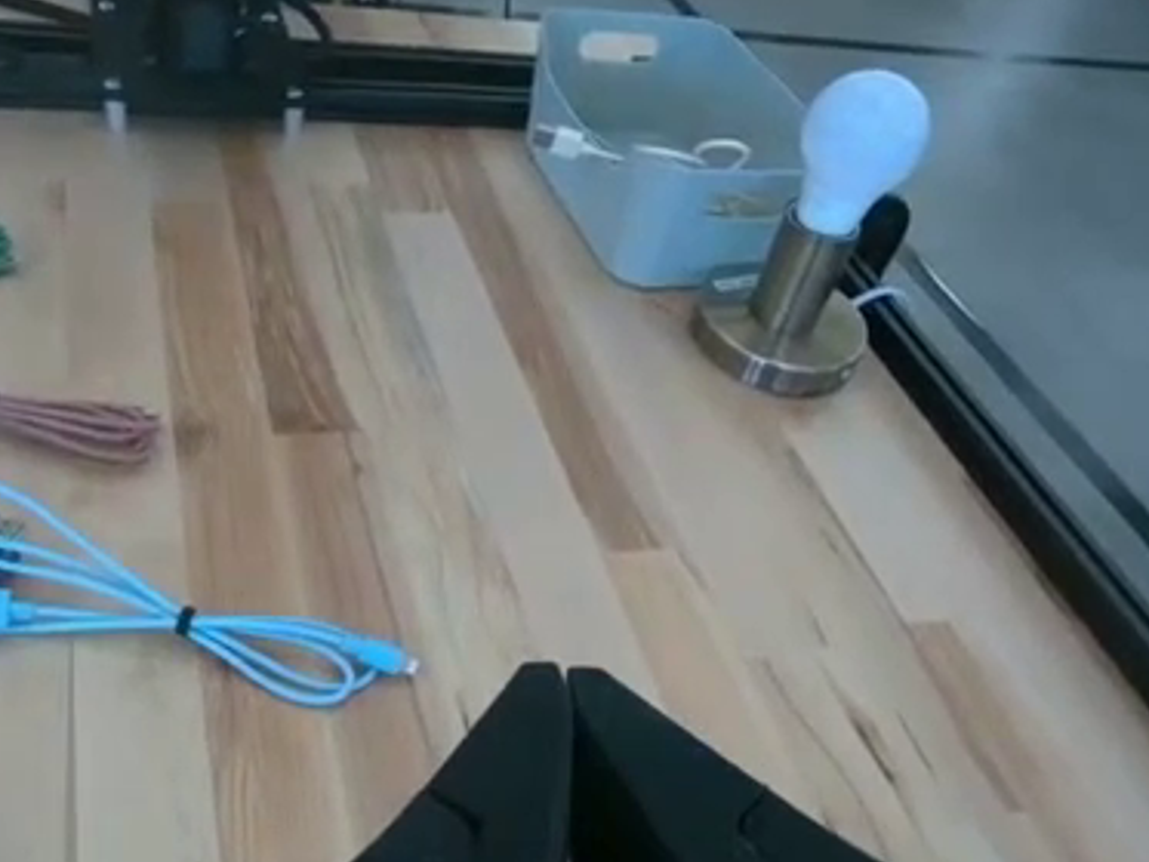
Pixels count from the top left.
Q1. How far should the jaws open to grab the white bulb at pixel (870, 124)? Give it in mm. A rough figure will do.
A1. about 56 mm

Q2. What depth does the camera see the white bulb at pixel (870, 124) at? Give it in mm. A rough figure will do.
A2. about 470 mm

